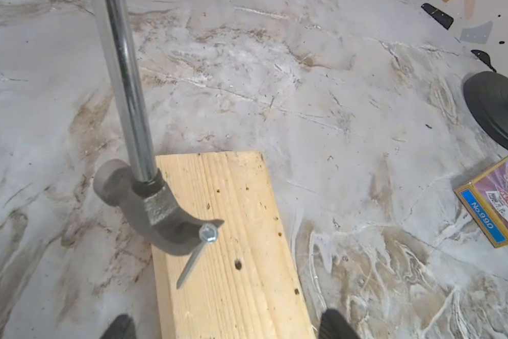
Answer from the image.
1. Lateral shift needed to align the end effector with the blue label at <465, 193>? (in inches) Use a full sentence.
To line the gripper up with the blue label at <465, 193>, it needs to move 9 in right.
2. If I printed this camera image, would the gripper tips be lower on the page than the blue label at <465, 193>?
Yes.
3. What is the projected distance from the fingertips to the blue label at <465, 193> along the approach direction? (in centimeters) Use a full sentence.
Ignoring sideways offset, the blue label at <465, 193> is ahead of the fingertips along the approach axis by 21 cm.
